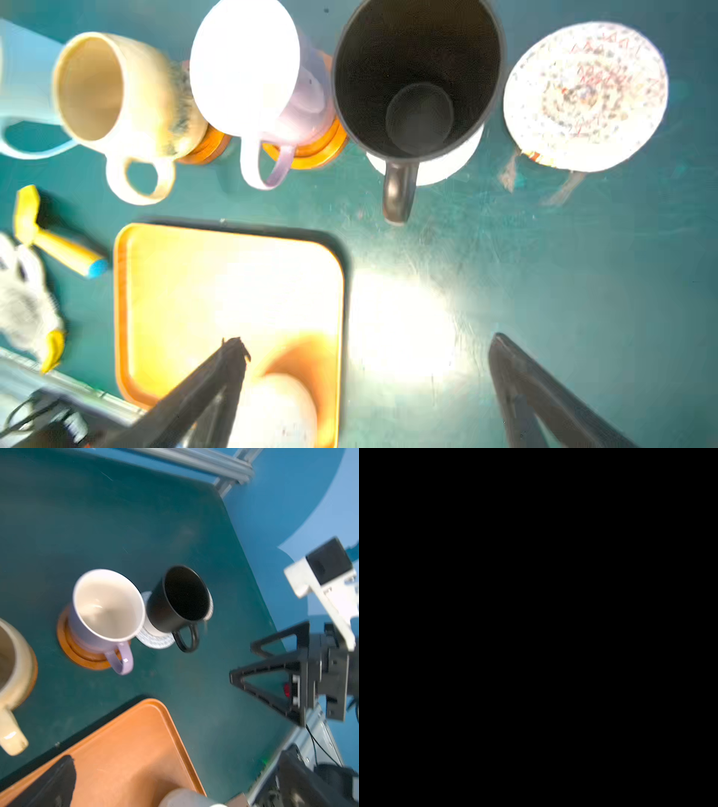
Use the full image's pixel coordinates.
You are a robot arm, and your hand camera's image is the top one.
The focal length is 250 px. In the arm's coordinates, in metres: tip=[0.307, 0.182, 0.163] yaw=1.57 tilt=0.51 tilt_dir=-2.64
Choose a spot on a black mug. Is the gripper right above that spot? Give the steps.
Black mug: pixel (417, 77)
Spot straight below the gripper: (399, 258)
Gap right in the picture ≈ 0.017 m
Gap up in the picture ≈ 0.147 m
Picture right, in the arm's axes = (cos(yaw), sin(yaw)) = (cos(1.57), sin(1.57)) = (0.001, 1.000)
Picture up, in the arm's axes = (-sin(yaw), cos(yaw)) = (-1.000, 0.001)
Move = gap right × picture right + gap up × picture up = 0.017 × (0.001, 1.000) + 0.147 × (-1.000, 0.001) = (-0.147, 0.017) m
New position = tip + move = (0.307, 0.182) + (-0.147, 0.017) = (0.160, 0.199) m
Distance to move = √((-0.147)² + 0.017²) = 0.148 m
Lined up (within 0.02 m)? 0.148 ≥ 0.02, so no
